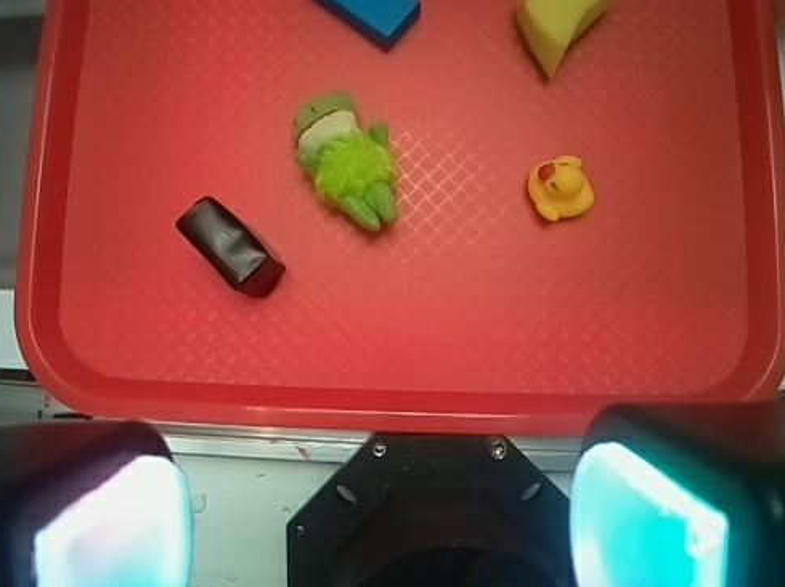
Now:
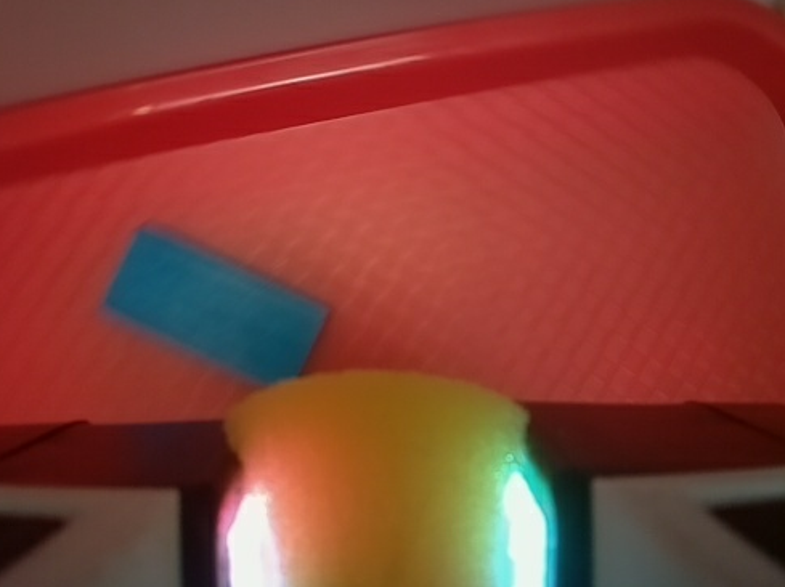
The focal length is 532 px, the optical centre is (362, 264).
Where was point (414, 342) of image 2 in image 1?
[461, 42]
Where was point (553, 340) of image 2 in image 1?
[543, 64]
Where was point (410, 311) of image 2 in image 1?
[462, 26]
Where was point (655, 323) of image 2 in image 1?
[612, 73]
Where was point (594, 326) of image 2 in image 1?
[572, 64]
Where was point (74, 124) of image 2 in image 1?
out of view
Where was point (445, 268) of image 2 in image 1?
[488, 10]
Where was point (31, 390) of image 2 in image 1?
[248, 17]
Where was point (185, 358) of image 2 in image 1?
[333, 20]
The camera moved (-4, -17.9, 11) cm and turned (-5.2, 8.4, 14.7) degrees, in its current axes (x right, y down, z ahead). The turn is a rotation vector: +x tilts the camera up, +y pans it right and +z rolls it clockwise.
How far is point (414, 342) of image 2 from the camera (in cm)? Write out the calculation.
In image 1: (461, 42)
Lens distortion: small
Without the rotation = (461, 42) rotated by (5.2, -8.4, -14.7) degrees = (318, -23)
Disparity in y = -23 - 342 = -365 px
Pixels from centre = -23 - 264 = -287 px
Depth = (focal length * move down - pixels from centre * move ahead) / disparity = (532 * (-17.9) - (-287) * 11) / (-365) = (-9522.8 - (-3157)) / (-365) = -6365.8 / (-365) = 17.4 cm
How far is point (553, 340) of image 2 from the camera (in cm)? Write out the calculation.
In image 1: (543, 64)
Lens distortion: small
Without the rotation = (543, 64) rotated by (5.2, -8.4, -14.7) degrees = (403, -16)
Disparity in y = -16 - 340 = -356 px
Pixels from centre = -16 - 264 = -280 px
Depth = (focal length * move down - pixels from centre * move ahead) / disparity = (532 * (-17.9) - (-280) * 11) / (-356) = (-9522.8 - (-3080)) / (-356) = -6442.8 / (-356) = 18.1 cm
